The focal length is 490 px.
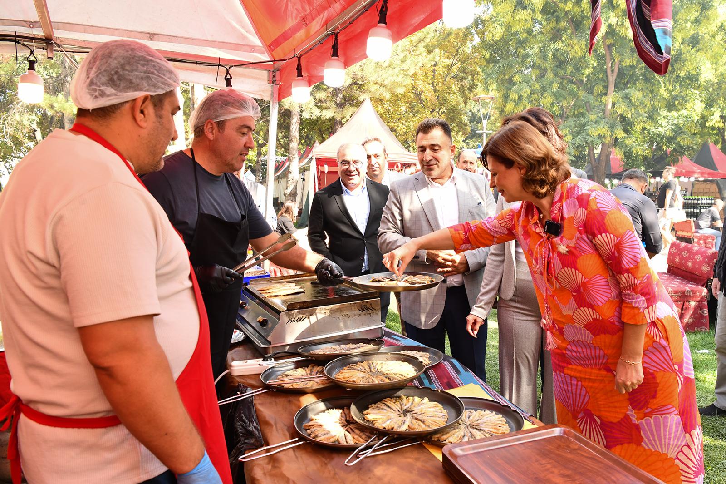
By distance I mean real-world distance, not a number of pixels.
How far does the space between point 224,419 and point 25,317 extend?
45.8 inches

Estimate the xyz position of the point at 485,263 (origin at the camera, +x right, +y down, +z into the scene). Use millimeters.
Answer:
(800, 137, 3197)

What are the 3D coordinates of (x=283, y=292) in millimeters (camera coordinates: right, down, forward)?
(-435, 276, 2699)

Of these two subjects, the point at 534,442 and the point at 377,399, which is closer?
the point at 534,442

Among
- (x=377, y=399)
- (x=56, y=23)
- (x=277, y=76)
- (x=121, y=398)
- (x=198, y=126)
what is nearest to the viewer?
(x=121, y=398)

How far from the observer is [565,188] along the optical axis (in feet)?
6.20

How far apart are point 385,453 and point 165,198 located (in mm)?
1596

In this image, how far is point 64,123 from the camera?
20141 mm

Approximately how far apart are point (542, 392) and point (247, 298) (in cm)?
193

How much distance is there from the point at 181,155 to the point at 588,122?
23649 millimetres

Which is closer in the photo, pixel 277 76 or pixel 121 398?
pixel 121 398

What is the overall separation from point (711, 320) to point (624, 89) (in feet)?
67.2

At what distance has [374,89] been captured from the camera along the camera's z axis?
17469 millimetres

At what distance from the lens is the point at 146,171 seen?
1.27m

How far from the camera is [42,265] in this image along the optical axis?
1.01m

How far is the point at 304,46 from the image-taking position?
4695mm

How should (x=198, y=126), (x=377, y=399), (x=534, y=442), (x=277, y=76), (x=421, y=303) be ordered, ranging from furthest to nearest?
1. (x=277, y=76)
2. (x=421, y=303)
3. (x=198, y=126)
4. (x=377, y=399)
5. (x=534, y=442)

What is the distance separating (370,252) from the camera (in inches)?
177

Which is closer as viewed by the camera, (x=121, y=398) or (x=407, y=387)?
(x=121, y=398)

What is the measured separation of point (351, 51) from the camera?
444 centimetres

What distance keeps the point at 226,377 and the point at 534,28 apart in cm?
2670

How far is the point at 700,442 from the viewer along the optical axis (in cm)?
190

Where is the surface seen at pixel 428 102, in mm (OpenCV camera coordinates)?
(2747, -5886, 20703)
